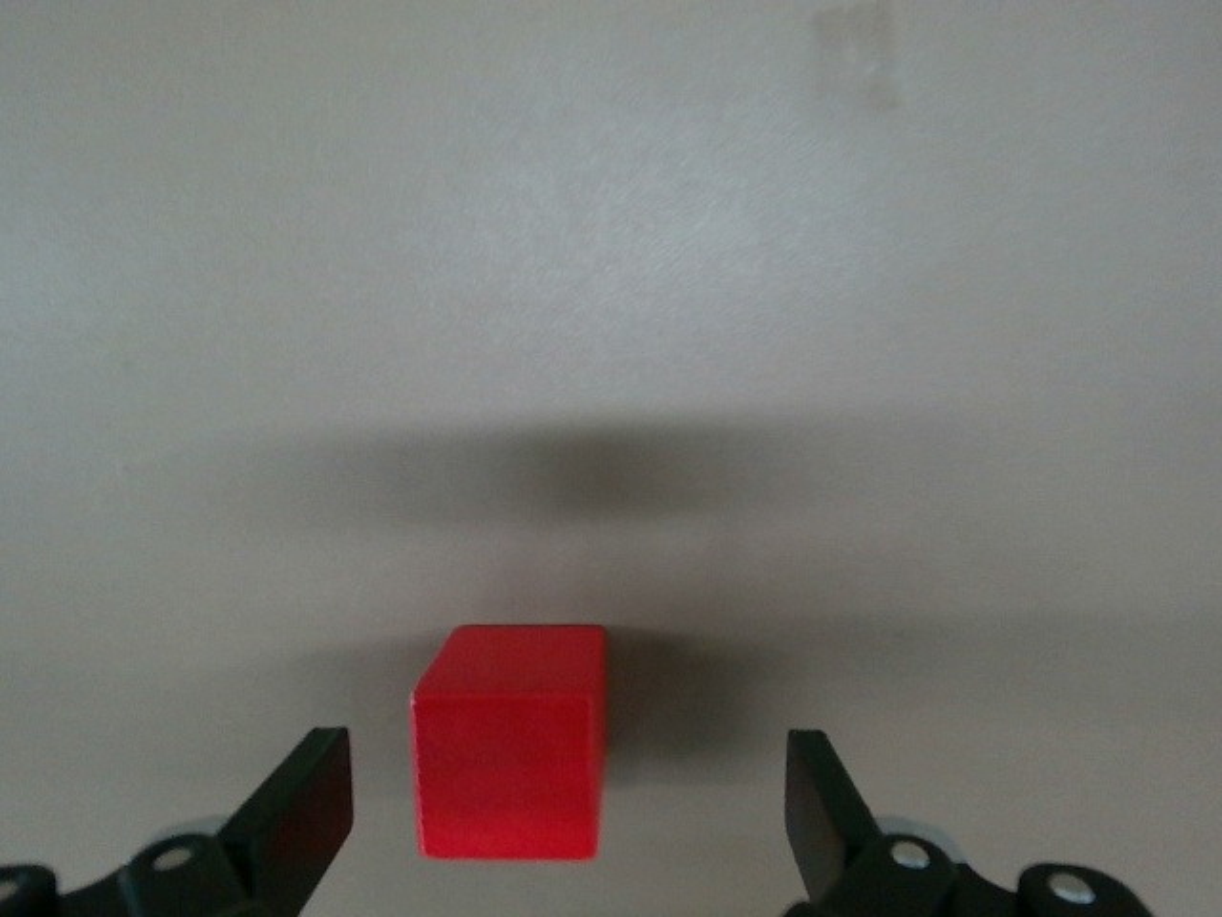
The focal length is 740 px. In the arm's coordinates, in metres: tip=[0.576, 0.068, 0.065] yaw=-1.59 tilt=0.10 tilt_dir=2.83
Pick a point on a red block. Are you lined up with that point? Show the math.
Red block: pixel (510, 698)
Spot straight below the gripper: (581, 682)
Error right in the image ≈ -0.017 m
Error up in the image ≈ 0.000 m
Image right, in the arm's axes = (cos(yaw), sin(yaw)) = (cos(-1.59), sin(-1.59)) = (-0.019, -1.000)
Image up, in the arm's axes = (-sin(yaw), cos(yaw)) = (1.000, -0.019)
Move = error right · image right + error up · image up = -0.017 · (-0.019, -1.000) + 0.000 · (1.000, -0.019) = (0.000, 0.017) m
Target = tip + move = (0.576, 0.068) + (0.000, 0.017) = (0.576, 0.085) m
Distance to move = √(0.000² + 0.017²) = 0.017 m
Lined up (within 0.02 m)? 0.017 < 0.02, so yes
